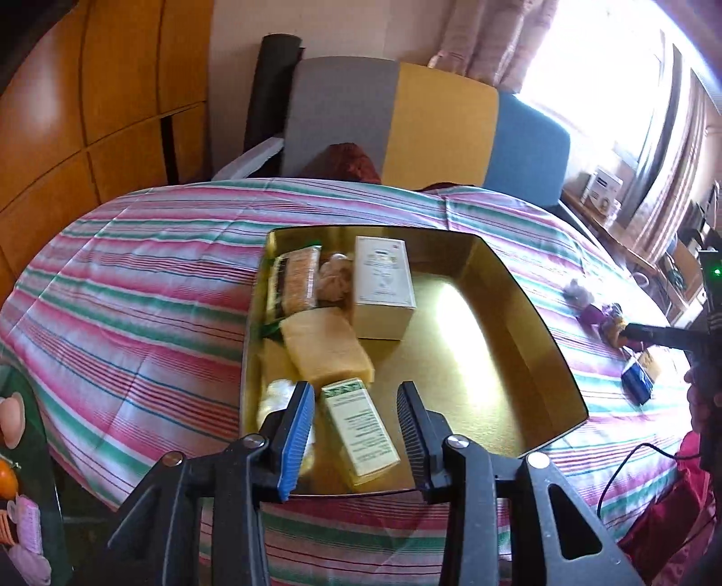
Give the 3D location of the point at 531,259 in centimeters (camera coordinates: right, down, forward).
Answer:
(33.7, -10.4, 44.4)

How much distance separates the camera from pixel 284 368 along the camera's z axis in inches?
9.45

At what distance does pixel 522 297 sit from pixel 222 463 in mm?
307

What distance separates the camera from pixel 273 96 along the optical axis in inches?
31.28

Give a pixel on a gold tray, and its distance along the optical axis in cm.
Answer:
(533, 315), 25.1 cm

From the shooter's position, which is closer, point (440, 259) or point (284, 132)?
point (440, 259)

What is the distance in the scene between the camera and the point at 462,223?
47.3cm

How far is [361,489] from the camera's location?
17.6 cm

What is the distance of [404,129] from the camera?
2.633 ft

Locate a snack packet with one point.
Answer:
(298,281)

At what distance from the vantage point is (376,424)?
180 mm

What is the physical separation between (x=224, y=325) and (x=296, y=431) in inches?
8.46

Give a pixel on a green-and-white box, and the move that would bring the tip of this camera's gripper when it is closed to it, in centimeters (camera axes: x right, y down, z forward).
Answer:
(359,428), offset (0.3, 4.2, 4.5)

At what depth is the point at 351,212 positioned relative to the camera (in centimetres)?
44.1

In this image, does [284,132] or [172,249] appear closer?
[172,249]

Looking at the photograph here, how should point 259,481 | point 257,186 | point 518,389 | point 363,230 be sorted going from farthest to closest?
point 257,186
point 363,230
point 518,389
point 259,481

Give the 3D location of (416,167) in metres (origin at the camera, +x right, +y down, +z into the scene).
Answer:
(0.222, -0.528, 0.880)

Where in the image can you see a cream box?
(382, 279)

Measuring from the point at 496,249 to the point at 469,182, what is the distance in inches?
24.23

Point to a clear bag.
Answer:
(278, 397)

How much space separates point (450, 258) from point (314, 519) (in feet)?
1.13

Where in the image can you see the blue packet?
(636, 383)

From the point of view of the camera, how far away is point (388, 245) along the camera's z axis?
0.28 m
